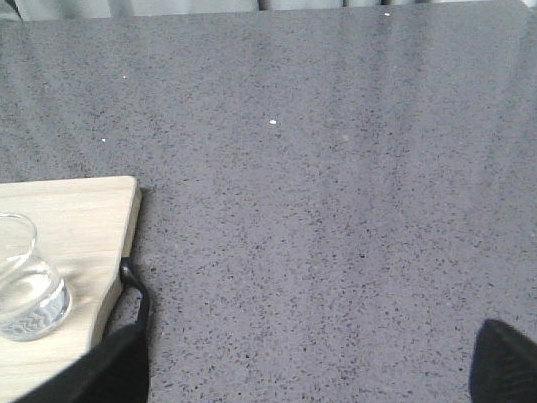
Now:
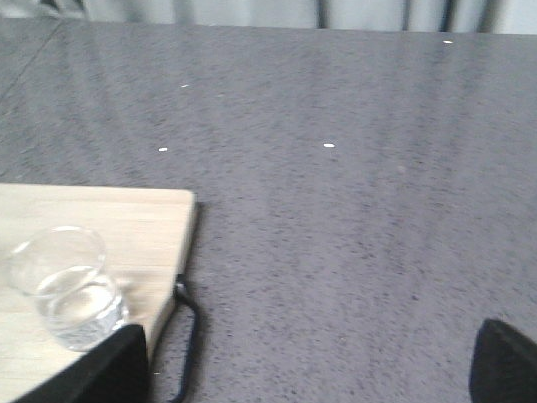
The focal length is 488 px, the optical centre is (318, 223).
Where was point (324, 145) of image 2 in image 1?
[268, 122]
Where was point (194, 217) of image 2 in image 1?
[138, 202]
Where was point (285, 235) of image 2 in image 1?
[232, 211]
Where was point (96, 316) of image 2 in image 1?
[38, 305]
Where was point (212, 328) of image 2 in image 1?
[162, 306]
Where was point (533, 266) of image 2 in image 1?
[476, 217]
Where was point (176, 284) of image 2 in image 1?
[121, 267]
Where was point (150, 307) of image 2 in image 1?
[95, 291]
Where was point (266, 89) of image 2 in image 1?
[208, 73]
